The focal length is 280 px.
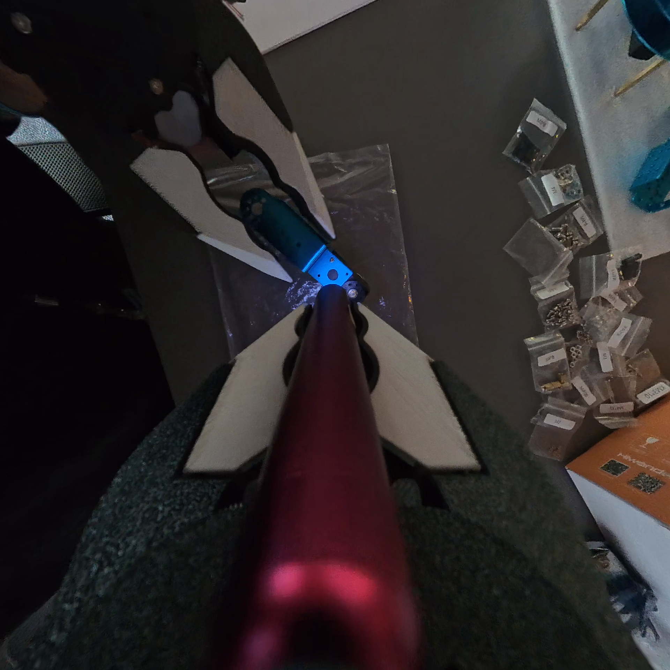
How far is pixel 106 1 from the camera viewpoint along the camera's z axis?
111mm

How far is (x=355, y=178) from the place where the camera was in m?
0.257

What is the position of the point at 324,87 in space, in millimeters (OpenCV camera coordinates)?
(-9, -220, 249)

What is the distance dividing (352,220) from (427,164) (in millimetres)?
88

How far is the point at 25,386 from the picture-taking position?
0.606 ft

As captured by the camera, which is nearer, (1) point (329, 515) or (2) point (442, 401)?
(1) point (329, 515)

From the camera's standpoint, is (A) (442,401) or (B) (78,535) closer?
(A) (442,401)

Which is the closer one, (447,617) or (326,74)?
(447,617)

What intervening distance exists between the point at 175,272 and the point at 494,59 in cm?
35.1

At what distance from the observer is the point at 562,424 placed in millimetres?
279

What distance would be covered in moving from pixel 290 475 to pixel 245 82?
179 millimetres

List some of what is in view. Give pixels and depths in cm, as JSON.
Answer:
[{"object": "red screwdriver", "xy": [326, 435], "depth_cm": 5.3}]

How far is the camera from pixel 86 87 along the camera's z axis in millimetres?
118

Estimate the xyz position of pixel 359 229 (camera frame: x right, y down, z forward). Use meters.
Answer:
(0.022, -0.098, 0.259)

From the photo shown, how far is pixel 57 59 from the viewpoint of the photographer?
0.112m

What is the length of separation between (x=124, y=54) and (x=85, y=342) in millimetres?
199

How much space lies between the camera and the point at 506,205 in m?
0.269

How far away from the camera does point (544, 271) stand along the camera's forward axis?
0.273 m
